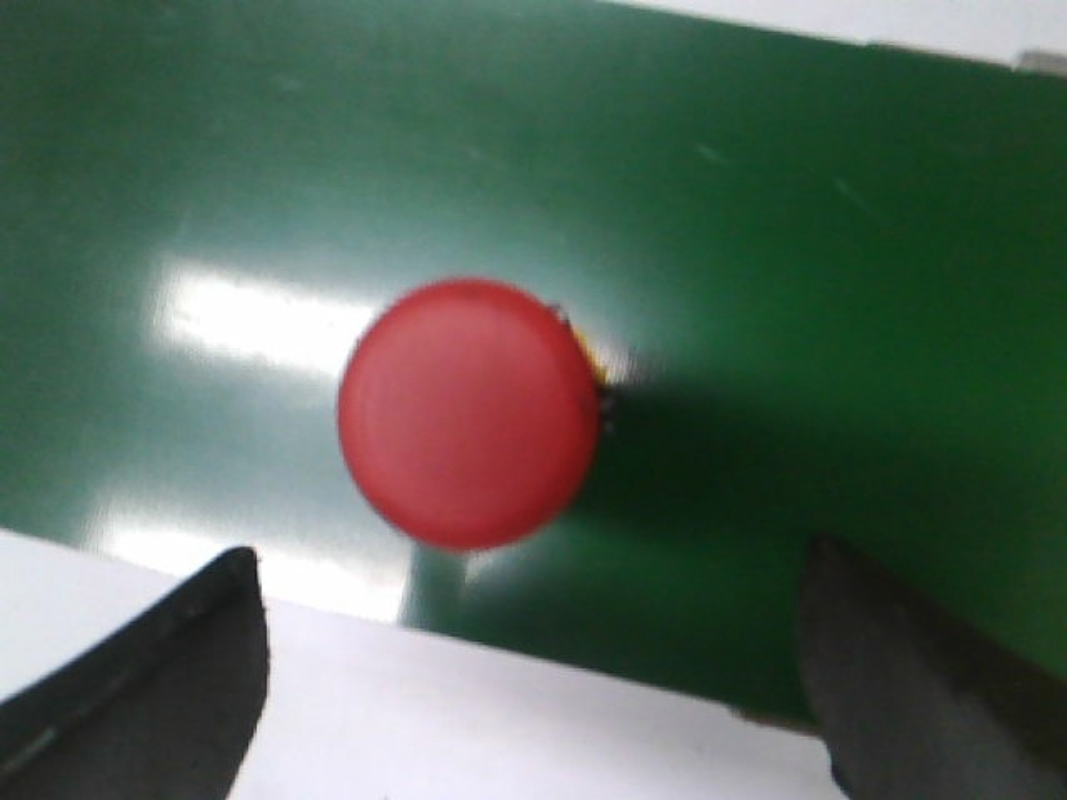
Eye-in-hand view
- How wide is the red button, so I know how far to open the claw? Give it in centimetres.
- 3 centimetres, roughly.
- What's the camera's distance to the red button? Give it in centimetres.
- Maybe 9 centimetres.
